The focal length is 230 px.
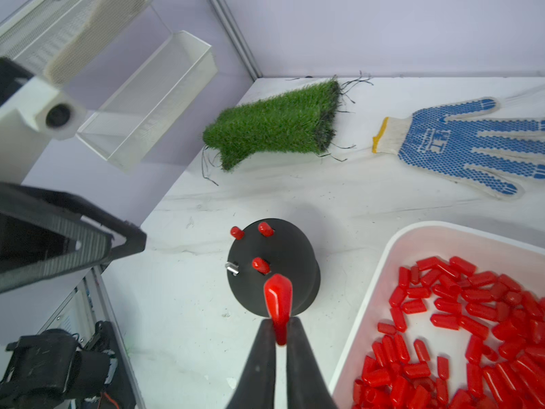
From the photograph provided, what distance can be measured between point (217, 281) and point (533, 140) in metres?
0.50

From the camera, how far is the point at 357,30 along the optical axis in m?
0.47

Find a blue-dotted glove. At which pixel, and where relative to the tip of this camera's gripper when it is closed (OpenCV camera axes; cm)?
[468, 146], offset (27.9, -12.7, 22.4)

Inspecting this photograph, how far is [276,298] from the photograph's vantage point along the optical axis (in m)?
0.09

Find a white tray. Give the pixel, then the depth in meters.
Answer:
[393,244], 0.248 meters

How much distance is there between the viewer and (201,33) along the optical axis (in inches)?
25.26

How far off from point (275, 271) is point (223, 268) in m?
0.20

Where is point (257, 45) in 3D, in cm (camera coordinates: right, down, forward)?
(-4.6, -45.0, 68.9)

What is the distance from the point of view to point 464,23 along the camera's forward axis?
35.2 centimetres

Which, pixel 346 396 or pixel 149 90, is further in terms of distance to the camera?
pixel 149 90

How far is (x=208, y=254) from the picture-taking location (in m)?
0.47

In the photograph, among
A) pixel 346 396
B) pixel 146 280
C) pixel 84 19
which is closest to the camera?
pixel 346 396

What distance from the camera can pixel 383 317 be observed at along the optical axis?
270 millimetres

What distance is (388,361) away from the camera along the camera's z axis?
0.24 meters

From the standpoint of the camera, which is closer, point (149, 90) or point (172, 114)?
point (172, 114)

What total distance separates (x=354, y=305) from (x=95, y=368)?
0.44 meters

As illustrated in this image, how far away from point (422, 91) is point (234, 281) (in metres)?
0.44

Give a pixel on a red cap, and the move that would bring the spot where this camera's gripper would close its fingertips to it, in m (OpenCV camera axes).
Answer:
(278, 297), offset (-0.001, -0.014, -0.005)

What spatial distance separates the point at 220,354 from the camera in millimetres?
352

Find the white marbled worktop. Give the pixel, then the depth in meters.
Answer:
(309,198), 0.415 meters

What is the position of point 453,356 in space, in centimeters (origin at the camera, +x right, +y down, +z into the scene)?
(18.2, 14.2, 22.9)
